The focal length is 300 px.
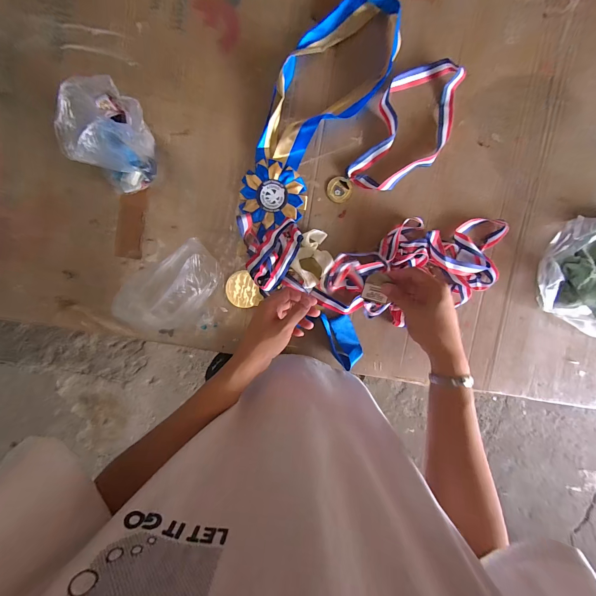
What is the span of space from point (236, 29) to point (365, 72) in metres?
0.258

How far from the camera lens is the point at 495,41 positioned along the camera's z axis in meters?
0.564

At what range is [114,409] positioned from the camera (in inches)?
53.71

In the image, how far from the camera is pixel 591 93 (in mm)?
579

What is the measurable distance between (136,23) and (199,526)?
799mm

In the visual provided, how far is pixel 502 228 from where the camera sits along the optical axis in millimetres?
577

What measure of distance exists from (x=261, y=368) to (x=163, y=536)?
0.209 m

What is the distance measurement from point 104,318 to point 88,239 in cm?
15.6

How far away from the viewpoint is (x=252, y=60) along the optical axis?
55.6cm

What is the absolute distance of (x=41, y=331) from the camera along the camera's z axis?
130.2 centimetres

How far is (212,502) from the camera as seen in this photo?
10.02 inches

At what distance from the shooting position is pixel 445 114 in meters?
0.561

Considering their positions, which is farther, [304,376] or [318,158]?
[318,158]

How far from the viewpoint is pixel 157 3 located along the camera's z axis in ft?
1.808

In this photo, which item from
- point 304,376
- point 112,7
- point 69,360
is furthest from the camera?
point 69,360

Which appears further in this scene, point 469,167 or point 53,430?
point 53,430

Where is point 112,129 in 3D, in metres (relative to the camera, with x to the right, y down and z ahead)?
(-0.264, -0.240, 0.421)

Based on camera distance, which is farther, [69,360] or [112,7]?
[69,360]

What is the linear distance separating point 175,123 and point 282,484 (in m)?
0.623

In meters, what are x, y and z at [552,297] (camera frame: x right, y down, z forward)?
(0.488, 0.000, 0.566)

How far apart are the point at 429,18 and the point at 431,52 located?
0.195 feet

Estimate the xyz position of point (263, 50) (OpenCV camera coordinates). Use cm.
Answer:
(-6.6, -46.8, 55.8)

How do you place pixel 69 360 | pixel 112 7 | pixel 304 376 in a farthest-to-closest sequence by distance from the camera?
pixel 69 360 → pixel 112 7 → pixel 304 376
